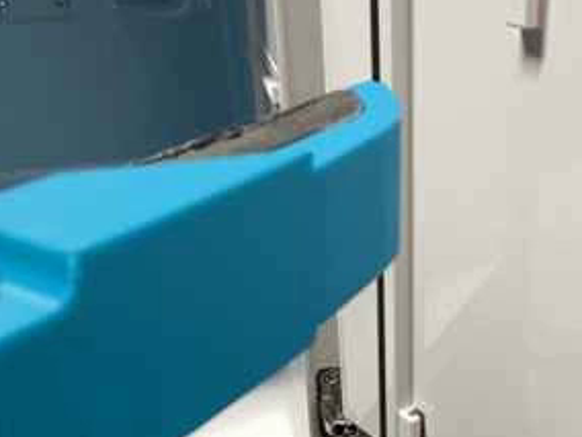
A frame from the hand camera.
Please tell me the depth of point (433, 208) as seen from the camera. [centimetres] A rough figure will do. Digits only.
27
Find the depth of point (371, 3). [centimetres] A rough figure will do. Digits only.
27
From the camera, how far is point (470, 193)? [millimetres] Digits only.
257
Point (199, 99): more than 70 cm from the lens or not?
no
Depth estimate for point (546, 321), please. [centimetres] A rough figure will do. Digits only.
24
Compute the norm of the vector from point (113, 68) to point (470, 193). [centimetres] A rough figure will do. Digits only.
30
